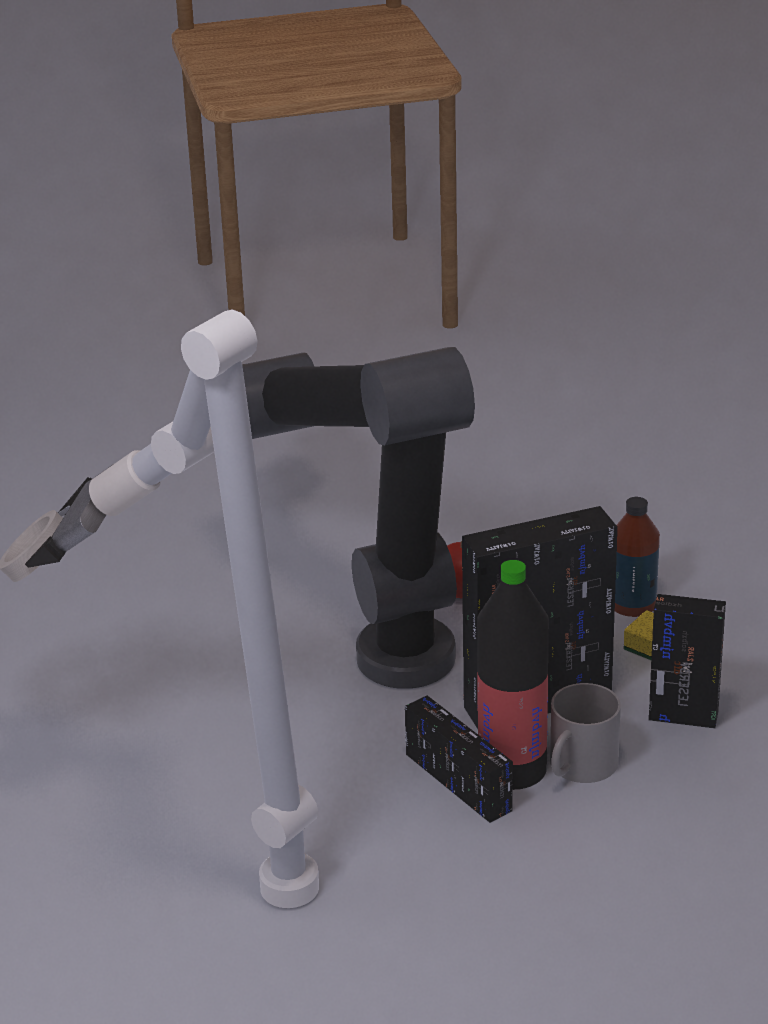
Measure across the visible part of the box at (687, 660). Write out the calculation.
Real span ≈ 9.0 cm
Edges: (651, 658), (721, 663)
Apparent span = √((721 - 651)² + (663 - 658)²) = 70 px
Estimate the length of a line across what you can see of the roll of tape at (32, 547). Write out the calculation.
Real span ≈ 9.4 cm
Edges: (6, 574), (62, 518)
Apparent span = √((62 - 6)² + (574 - 518)²) = 79 px
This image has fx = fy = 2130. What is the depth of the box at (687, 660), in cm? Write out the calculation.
Depth = focal length × real span / apparent span = 2130 × 9.0 / 70 = 273.9 cm
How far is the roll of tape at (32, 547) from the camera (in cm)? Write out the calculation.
Depth = focal length × real span / apparent span = 2130 × 9.4 / 79 = 253.4 cm
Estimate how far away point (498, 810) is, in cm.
265.1
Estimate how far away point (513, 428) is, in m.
3.476
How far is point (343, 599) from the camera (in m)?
3.075
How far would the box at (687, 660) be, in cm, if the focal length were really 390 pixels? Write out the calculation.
Depth = focal length × real span / apparent span = 390 × 9.0 / 70 = 50.1 cm
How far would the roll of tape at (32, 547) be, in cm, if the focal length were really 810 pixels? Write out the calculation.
Depth = focal length × real span / apparent span = 810 × 9.4 / 79 = 96.4 cm
